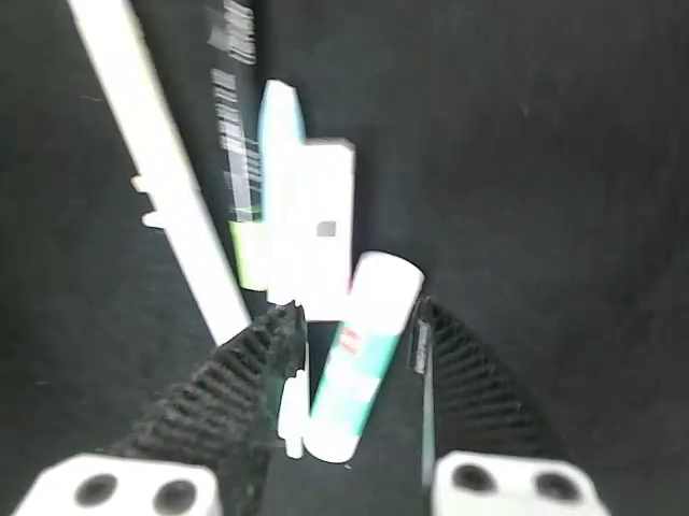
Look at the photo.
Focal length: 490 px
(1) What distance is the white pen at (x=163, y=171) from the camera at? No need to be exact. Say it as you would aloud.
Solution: sixteen centimetres
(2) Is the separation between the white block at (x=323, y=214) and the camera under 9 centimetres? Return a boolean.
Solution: false
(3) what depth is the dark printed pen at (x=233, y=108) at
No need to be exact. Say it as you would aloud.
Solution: fifteen centimetres
